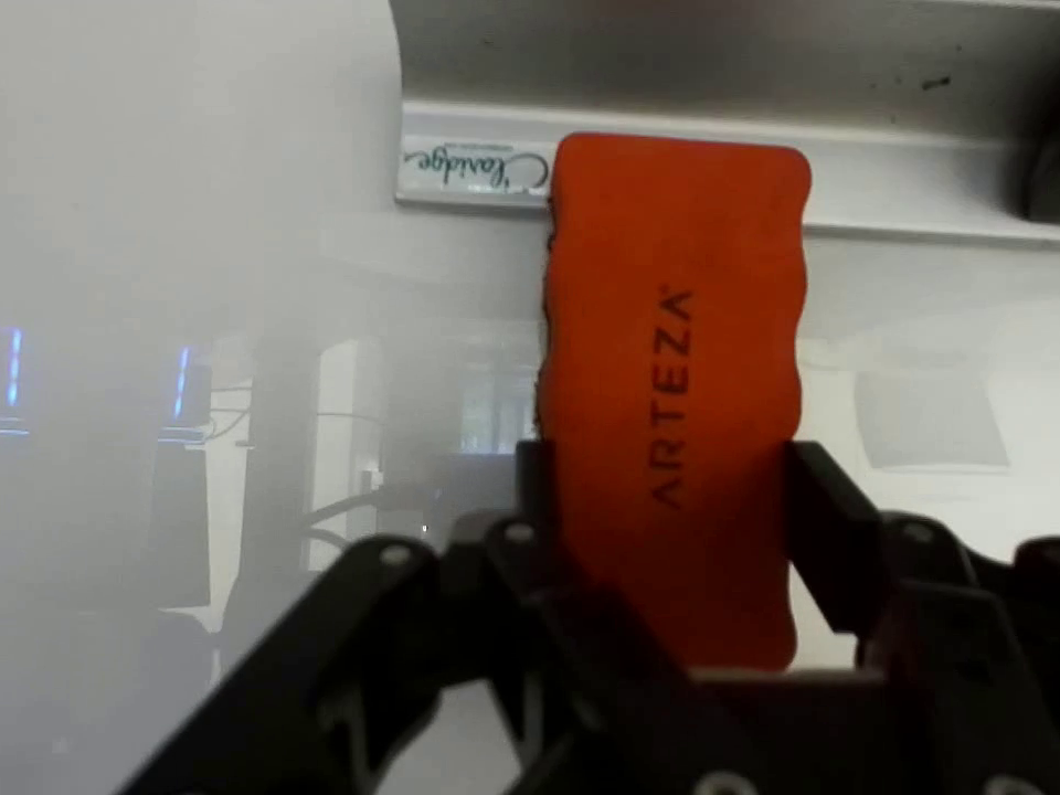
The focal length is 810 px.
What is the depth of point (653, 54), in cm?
17.7
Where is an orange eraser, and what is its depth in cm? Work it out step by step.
Location: (677, 377)
Endpoints: (538, 398), (801, 405)
Size in pixels = sqrt((801 - 538)^2 + (405 - 398)^2) = 263 px
Real size: about 5.3 cm
Distance = focal length * real size / size in pixels = 810 * 5.3 / 263 = 16.3 cm
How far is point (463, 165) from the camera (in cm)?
20.2
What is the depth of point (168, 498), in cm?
21.0
